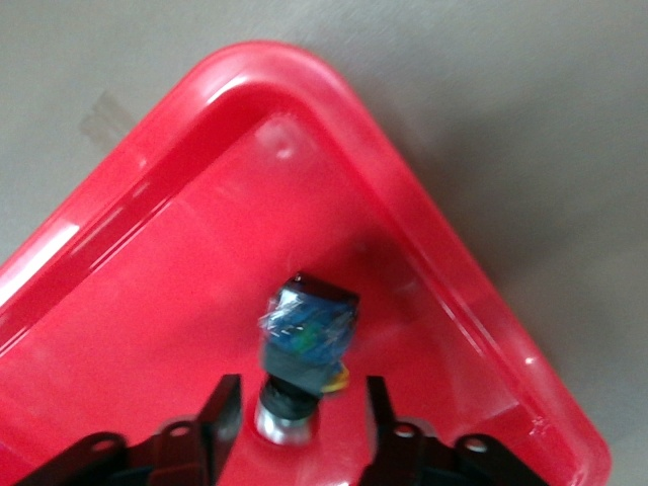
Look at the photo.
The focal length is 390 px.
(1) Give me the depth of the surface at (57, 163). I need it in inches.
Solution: 7.0 in
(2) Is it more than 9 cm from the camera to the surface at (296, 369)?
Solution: Yes
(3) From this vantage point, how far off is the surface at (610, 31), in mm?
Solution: 142 mm
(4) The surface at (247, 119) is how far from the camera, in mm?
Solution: 154 mm
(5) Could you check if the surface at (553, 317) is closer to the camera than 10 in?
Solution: Yes
